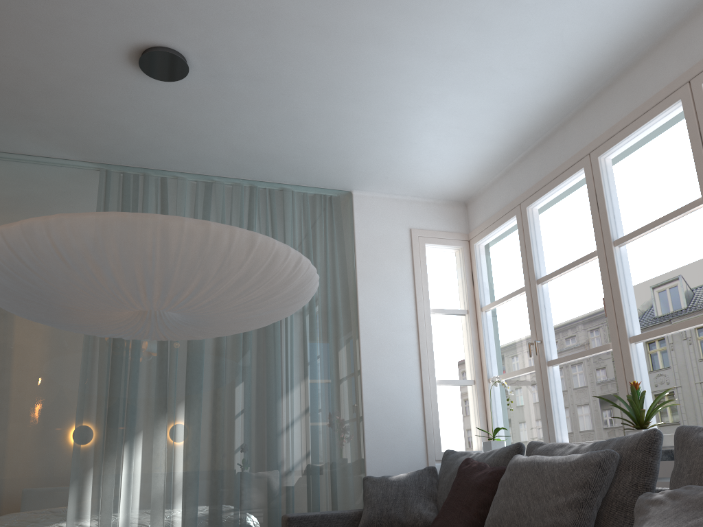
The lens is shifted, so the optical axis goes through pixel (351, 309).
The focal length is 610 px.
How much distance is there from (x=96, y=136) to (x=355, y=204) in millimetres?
1793

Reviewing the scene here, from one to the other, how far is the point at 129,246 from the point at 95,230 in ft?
0.38

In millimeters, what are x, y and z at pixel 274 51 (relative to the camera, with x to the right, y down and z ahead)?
(-376, -1269, 2984)

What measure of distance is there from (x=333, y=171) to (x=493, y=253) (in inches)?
1090

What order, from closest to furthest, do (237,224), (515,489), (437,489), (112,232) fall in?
(112,232), (515,489), (437,489), (237,224)

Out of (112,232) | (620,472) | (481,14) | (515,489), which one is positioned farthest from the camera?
(481,14)

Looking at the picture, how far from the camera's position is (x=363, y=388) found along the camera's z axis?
163 inches

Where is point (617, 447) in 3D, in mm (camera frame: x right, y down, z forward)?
(1037, 540, 2366)

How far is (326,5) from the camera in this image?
8.87 feet

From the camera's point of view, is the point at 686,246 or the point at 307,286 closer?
the point at 307,286

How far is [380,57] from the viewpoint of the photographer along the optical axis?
10.1 feet

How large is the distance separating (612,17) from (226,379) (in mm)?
2895

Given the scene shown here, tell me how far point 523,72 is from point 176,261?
2174 millimetres

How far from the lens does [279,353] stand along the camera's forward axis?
13.2ft

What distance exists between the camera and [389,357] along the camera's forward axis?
4.26 metres

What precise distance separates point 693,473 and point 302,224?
2985mm

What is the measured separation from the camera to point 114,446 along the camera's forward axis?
3.54m

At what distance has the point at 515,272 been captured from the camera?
98.7 ft

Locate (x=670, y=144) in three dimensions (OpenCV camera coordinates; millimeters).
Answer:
(13105, -6771, 24949)

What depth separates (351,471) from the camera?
395 centimetres

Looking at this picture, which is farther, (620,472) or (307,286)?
(307,286)

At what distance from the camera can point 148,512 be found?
11.5ft

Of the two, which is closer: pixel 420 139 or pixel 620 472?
pixel 620 472
